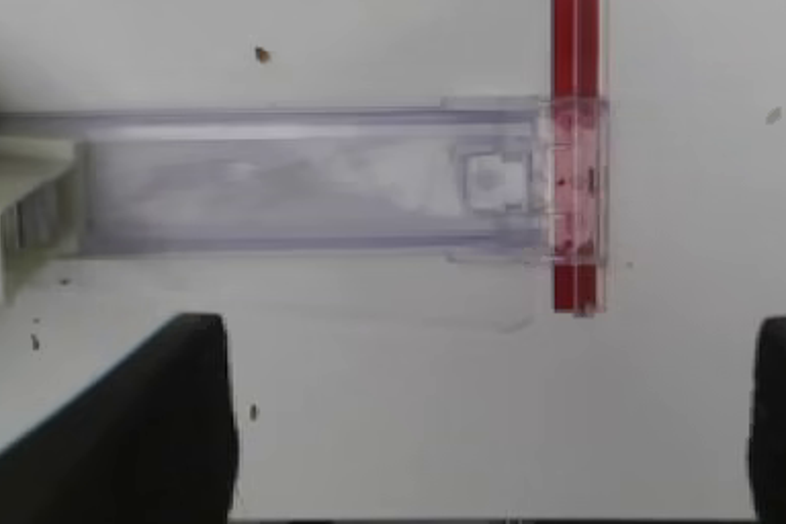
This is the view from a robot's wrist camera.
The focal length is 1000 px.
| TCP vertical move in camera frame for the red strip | up |
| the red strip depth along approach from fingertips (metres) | 0.112 |
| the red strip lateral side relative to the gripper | right |
